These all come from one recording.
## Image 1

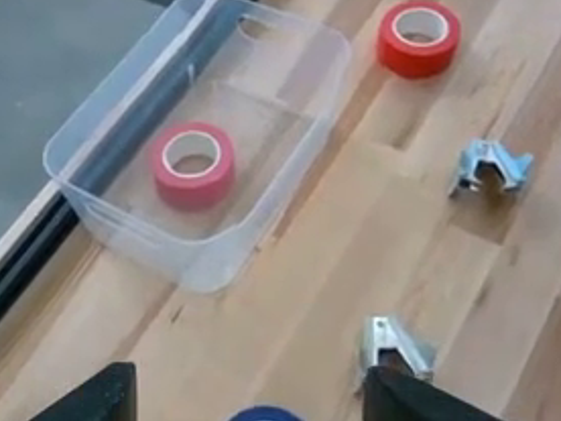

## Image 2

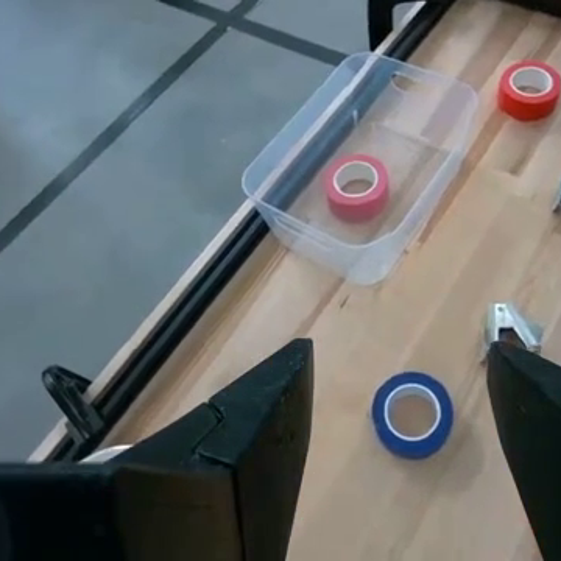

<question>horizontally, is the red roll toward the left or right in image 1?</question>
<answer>right</answer>
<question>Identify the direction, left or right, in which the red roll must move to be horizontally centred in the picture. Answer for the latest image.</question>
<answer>left</answer>
